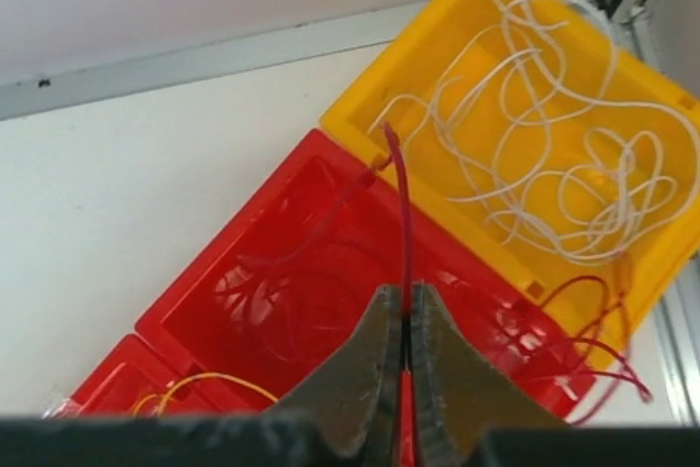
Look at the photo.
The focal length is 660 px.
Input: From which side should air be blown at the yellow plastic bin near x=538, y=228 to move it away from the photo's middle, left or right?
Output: Left.
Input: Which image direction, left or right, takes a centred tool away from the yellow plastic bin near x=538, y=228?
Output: Left.
